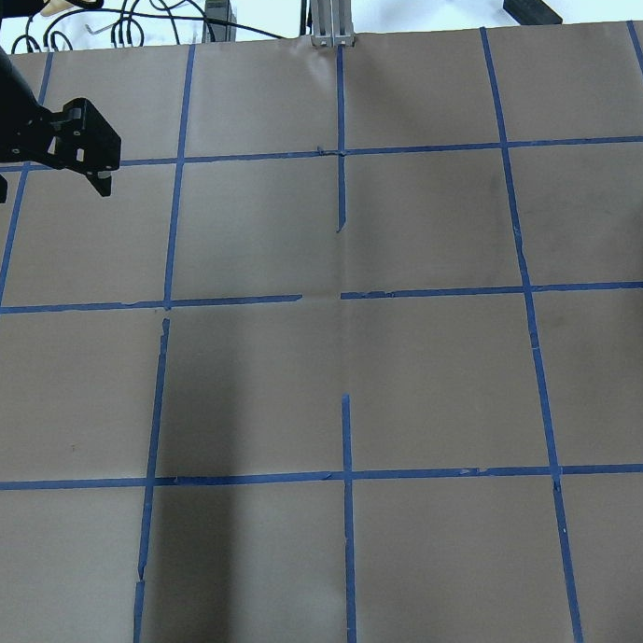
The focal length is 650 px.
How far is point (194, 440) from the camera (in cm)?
81.1
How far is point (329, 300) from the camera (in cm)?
88.2
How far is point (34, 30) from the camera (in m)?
1.224
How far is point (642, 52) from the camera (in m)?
1.033
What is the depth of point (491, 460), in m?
0.784
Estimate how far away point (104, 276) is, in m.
0.914
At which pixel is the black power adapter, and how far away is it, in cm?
(522, 4), 116.4 cm
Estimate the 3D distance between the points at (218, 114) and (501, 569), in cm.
76.5
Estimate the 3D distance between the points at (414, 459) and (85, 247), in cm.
55.0
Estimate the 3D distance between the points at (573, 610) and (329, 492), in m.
0.296
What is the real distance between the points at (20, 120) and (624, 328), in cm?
72.9
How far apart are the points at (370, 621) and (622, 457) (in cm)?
35.0
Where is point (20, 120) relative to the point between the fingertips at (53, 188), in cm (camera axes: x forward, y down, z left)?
-12.0, -2.4, -2.8
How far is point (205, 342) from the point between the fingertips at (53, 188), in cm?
34.7
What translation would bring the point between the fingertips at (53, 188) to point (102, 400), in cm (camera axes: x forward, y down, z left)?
27.5, 22.4, 5.4
